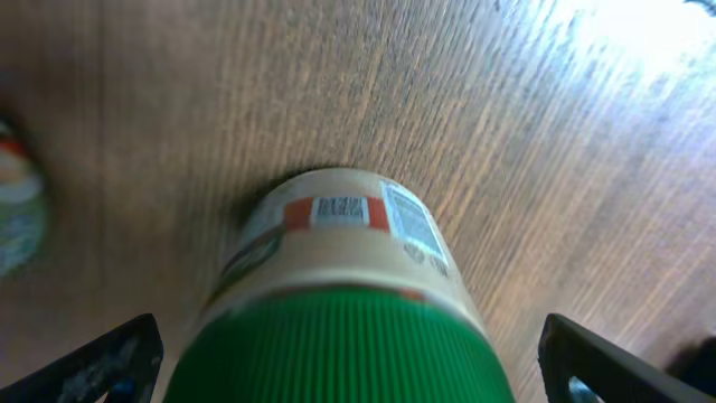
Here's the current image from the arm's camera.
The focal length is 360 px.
The ribbed green lid is located 1.9in from the end effector's fingertips.
